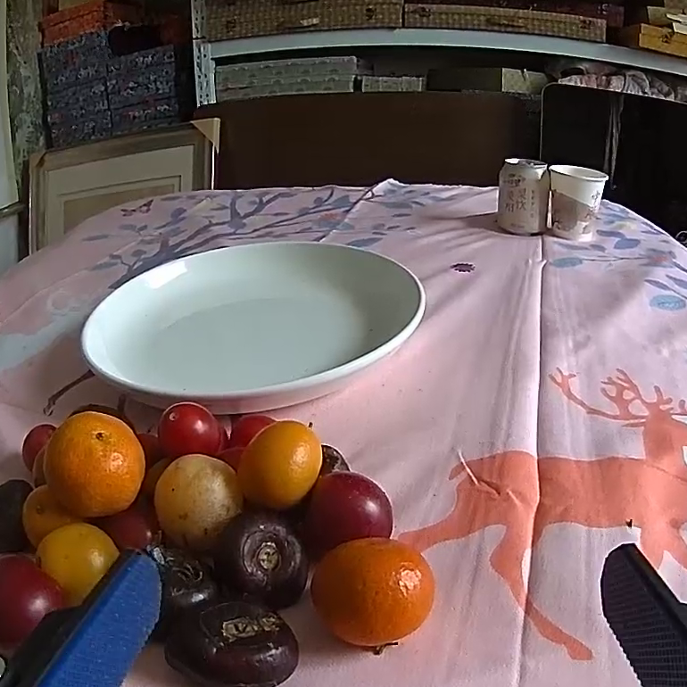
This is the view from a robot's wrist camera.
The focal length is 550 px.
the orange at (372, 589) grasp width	1.7 inches
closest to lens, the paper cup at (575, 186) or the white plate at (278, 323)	the white plate
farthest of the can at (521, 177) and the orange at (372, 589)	the can
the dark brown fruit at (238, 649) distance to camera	6.5 inches
